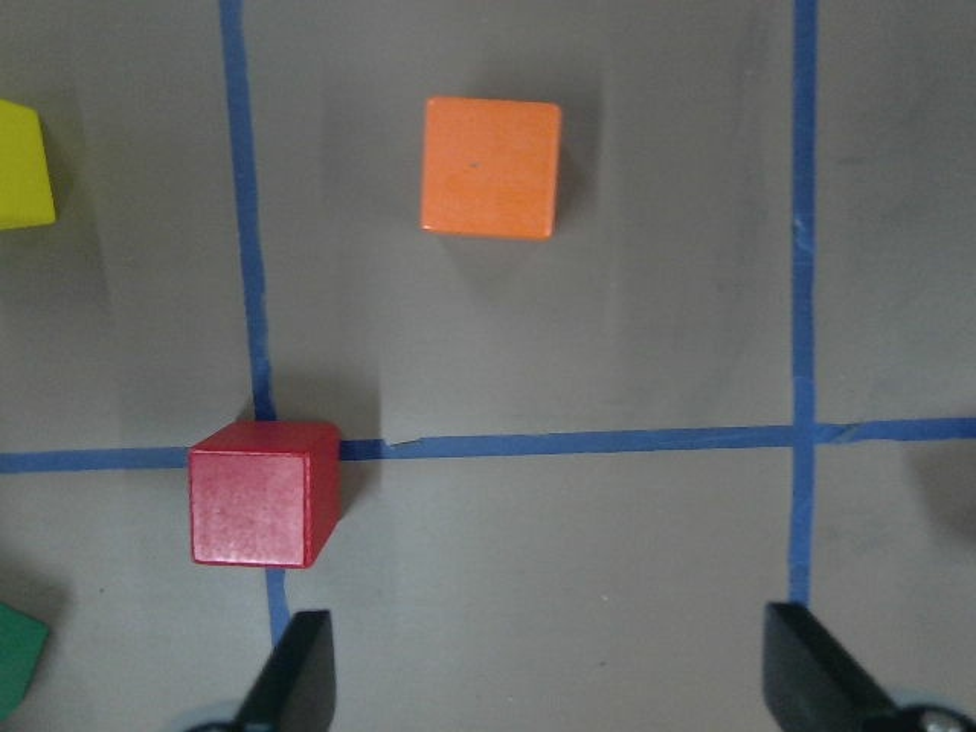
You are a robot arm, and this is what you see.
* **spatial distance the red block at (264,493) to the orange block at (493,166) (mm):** 154
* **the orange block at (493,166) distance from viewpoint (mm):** 259
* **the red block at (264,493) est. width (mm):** 65
